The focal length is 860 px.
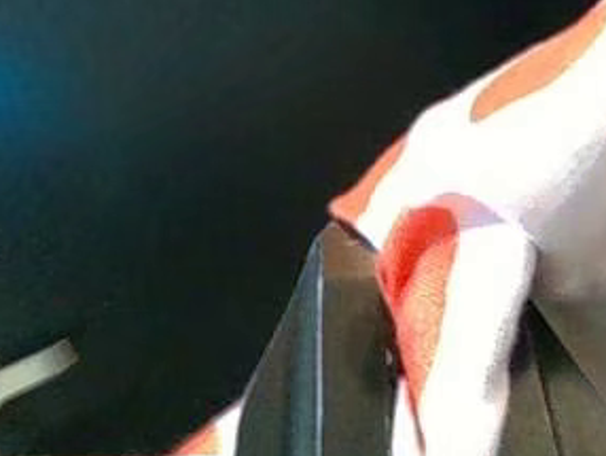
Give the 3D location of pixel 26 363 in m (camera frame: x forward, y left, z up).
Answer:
(0.777, 0.241, -0.116)

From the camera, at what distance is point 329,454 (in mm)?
71

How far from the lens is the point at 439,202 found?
0.081m

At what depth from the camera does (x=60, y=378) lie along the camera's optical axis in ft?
2.571

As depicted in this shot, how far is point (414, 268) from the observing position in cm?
7.8

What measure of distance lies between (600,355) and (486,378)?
3.5 cm

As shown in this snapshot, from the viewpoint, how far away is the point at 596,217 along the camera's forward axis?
0.082 metres

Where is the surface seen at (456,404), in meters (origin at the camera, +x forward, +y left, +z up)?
(0.070, -0.012, -0.014)

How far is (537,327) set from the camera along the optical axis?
8.3 centimetres

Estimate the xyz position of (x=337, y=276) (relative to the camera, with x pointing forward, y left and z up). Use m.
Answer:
(0.084, -0.003, -0.004)

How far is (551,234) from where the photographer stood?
0.080m

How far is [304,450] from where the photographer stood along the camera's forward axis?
0.072 meters

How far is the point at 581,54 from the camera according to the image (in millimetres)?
85
